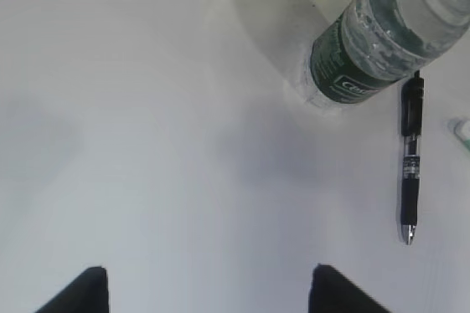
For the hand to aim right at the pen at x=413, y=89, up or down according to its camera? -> up
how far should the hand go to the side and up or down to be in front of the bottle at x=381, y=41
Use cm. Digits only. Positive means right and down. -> [9.9, -6.5]
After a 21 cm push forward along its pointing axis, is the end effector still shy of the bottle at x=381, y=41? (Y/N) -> N
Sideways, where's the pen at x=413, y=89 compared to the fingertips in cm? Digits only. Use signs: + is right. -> 17.1
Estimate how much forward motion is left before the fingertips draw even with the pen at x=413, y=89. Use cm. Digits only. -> 25.1
